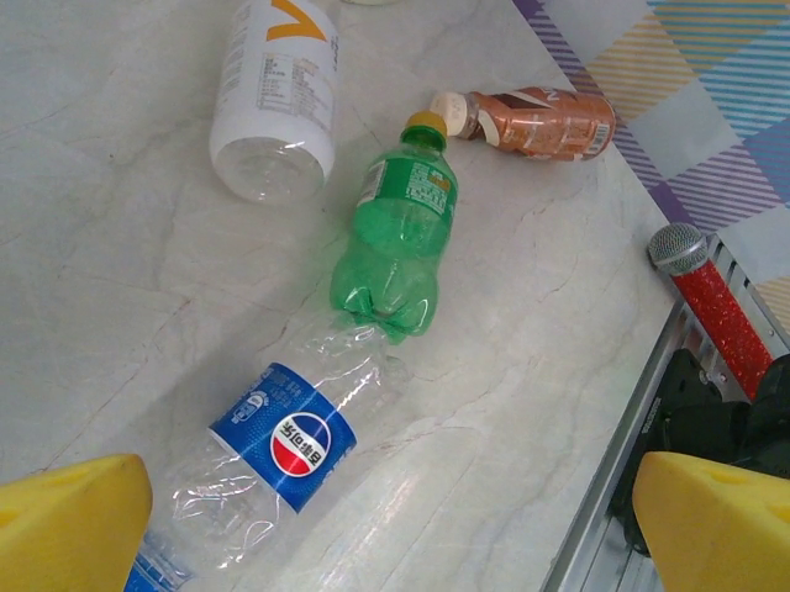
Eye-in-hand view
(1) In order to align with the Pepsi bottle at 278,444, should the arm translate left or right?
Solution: Left.
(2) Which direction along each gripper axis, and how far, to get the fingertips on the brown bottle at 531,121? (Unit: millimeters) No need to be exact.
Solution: Right 115 mm, up 30 mm, forward 340 mm.
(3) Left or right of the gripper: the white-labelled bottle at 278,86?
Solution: Left.
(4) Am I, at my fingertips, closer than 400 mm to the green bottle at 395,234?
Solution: Yes.
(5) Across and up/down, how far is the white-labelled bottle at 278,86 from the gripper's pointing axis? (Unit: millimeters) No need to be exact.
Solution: Left 55 mm, up 61 mm.
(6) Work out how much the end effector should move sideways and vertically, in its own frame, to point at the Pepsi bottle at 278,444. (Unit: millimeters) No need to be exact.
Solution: Left 46 mm, down 71 mm.
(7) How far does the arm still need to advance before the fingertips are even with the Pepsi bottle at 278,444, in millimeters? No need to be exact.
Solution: Around 86 mm.
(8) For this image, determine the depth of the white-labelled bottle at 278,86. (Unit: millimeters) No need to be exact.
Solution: Around 241 mm.
